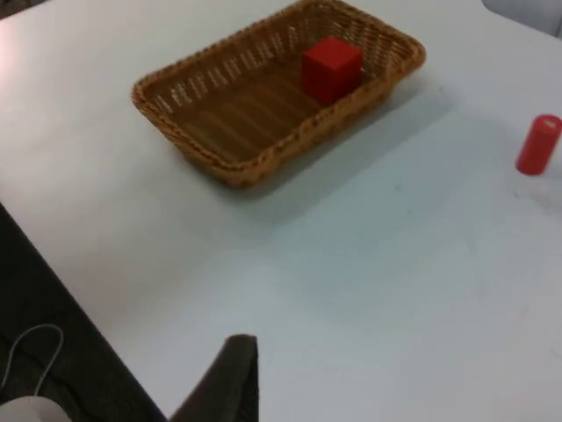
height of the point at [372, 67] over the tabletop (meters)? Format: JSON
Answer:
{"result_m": 0.020}
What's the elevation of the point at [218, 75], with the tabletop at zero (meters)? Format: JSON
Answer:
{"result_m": 0.038}
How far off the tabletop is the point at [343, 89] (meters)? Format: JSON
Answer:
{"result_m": 0.035}
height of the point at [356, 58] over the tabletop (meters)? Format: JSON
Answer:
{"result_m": 0.063}
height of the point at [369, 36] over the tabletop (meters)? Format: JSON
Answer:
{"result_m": 0.050}
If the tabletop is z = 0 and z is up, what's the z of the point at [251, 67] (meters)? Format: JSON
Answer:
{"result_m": 0.028}
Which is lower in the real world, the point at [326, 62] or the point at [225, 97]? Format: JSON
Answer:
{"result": "point at [225, 97]"}
